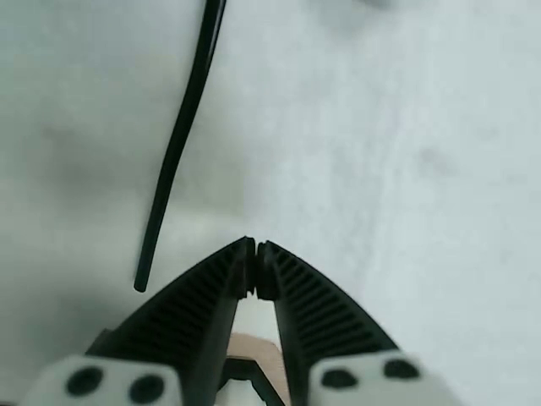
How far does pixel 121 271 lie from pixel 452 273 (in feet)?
0.422

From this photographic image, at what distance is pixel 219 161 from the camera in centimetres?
13.1

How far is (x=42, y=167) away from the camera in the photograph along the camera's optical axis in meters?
0.135

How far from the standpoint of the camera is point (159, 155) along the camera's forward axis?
131mm

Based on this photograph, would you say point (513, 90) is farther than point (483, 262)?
No

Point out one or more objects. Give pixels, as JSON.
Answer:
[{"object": "loose black wire", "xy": [182, 145]}]

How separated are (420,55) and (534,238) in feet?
0.261

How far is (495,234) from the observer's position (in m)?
0.138

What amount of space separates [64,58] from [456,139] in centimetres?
12.6

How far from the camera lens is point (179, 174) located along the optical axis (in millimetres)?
134

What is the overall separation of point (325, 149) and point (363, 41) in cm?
3.4

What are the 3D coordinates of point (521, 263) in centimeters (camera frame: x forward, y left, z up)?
(14.3, -9.5, -2.4)

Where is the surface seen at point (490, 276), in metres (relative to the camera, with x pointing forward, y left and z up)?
(0.146, -0.085, -0.030)

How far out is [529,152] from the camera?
125 mm

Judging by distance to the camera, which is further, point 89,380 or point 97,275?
point 97,275

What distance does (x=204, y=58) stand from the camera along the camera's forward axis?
117 millimetres

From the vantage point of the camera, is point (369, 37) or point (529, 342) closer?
point (369, 37)

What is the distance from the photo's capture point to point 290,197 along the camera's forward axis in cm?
13.6
